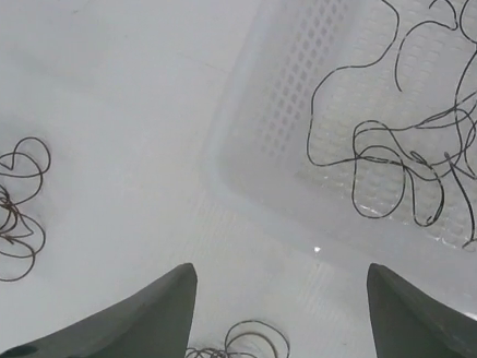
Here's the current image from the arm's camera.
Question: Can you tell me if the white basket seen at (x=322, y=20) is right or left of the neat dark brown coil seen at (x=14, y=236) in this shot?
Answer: Right.

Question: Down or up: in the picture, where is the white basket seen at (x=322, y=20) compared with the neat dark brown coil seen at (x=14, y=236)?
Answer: Up.

